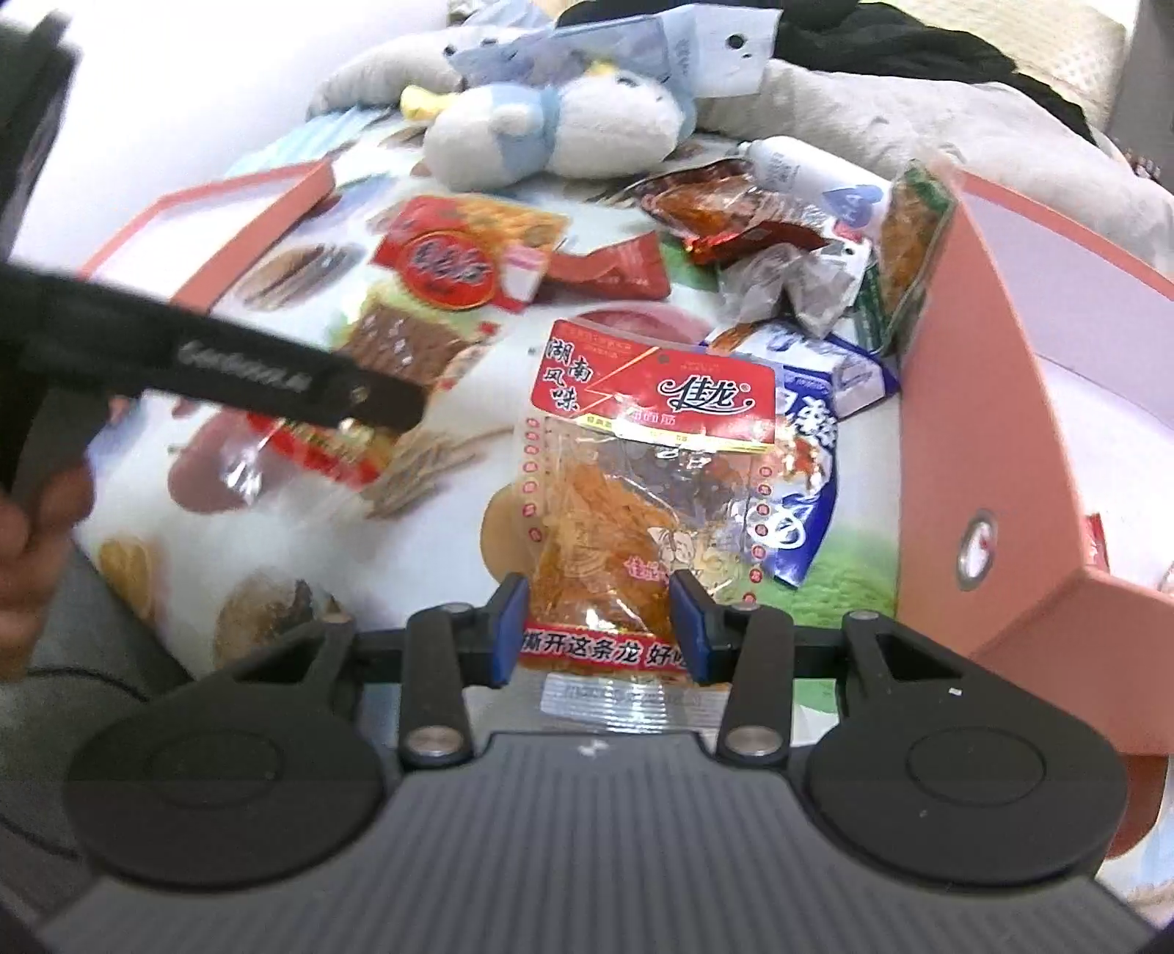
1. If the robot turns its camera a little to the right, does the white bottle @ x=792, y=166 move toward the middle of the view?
yes
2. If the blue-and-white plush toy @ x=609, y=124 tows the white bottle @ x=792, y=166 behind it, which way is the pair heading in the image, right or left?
left
